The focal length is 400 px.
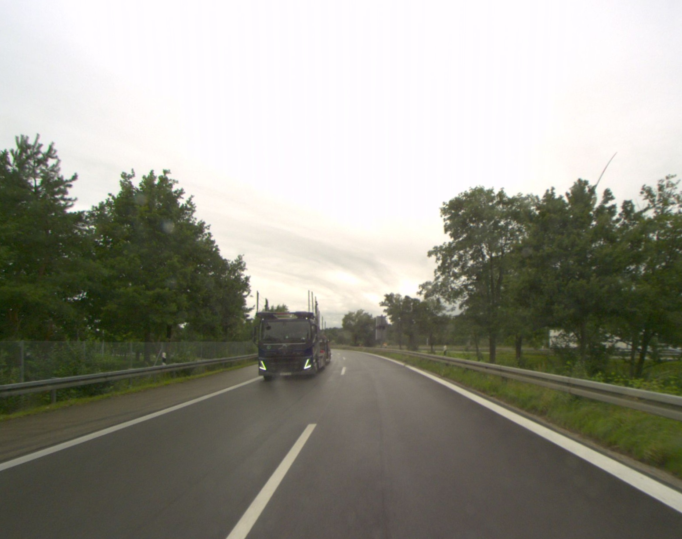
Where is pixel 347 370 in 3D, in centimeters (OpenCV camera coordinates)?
(41, 588, 2274)

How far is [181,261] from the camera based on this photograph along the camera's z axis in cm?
2720

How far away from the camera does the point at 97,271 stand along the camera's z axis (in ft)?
59.7

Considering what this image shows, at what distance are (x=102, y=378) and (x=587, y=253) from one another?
17.5m

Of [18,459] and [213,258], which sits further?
[213,258]

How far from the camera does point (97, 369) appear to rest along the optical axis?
1522cm

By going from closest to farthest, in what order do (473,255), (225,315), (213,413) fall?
(213,413), (473,255), (225,315)

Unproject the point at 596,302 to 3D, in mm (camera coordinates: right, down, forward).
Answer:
(9040, 1150, 13364)

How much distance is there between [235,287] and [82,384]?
82.6 ft

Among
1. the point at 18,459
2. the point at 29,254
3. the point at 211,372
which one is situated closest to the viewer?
the point at 18,459

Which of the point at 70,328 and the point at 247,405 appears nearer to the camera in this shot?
the point at 247,405

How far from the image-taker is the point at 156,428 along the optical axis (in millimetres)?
8285

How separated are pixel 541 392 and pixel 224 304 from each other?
31.5m

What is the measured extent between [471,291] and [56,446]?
26.5 m

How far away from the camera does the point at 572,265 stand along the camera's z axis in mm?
14075

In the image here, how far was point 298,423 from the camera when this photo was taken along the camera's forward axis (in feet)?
26.7

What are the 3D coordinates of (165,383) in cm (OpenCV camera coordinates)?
(-794, 525, 1843)

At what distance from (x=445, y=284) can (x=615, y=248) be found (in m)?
15.7

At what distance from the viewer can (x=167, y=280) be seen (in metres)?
25.4

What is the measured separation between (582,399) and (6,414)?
46.1 ft

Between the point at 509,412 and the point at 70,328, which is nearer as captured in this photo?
the point at 509,412

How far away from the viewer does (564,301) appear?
14017mm

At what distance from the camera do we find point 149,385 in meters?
17.5
